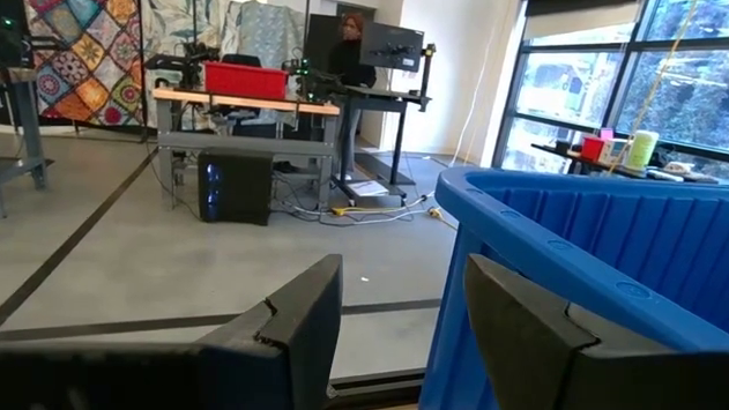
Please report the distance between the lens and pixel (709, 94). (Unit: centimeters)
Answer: about 305.7 cm
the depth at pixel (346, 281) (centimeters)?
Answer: about 214.5 cm
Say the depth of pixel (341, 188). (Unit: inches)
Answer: about 136.3 in
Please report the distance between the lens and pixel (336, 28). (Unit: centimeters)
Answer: about 322.7 cm
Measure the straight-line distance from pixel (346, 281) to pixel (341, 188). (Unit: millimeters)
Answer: about 1445 mm
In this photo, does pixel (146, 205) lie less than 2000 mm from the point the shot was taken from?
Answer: no
